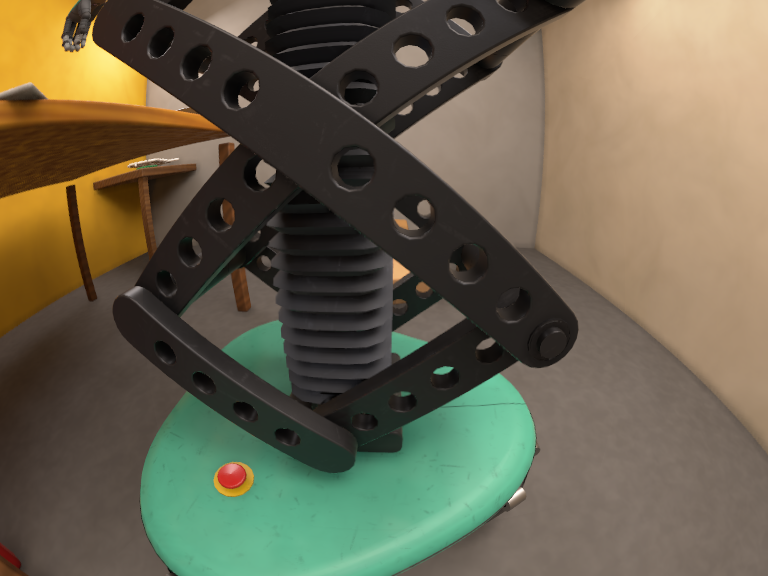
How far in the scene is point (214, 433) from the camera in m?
0.31

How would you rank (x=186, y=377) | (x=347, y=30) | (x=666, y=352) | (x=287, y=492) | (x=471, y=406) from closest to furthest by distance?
(x=347, y=30) < (x=186, y=377) < (x=287, y=492) < (x=471, y=406) < (x=666, y=352)

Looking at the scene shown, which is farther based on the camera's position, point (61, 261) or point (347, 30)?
point (61, 261)

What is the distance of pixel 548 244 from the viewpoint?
2000 millimetres

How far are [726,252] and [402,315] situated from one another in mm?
1156

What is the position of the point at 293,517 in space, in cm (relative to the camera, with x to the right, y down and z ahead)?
(-8.6, 21.9, 22.7)

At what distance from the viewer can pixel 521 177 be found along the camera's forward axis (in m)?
2.04

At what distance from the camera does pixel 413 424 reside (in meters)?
0.35

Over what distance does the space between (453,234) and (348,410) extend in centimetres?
17.5

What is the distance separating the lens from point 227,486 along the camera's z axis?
0.788 ft

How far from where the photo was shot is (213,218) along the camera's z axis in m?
0.20

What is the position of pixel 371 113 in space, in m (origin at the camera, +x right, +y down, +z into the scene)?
(-0.007, -0.105, 0.164)

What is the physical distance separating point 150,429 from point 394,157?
2.756 feet

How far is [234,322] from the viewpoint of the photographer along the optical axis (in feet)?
3.62

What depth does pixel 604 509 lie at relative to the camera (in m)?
0.38

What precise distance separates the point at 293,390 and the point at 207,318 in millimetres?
1034

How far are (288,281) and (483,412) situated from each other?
29.5cm

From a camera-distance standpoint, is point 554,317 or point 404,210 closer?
point 554,317

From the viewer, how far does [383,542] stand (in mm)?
209

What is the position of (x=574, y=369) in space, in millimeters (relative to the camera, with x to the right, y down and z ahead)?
(607, 260, 826)

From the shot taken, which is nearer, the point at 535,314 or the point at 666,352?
the point at 535,314

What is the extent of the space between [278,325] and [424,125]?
74.02 inches

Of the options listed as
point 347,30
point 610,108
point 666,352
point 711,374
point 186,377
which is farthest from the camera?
point 610,108
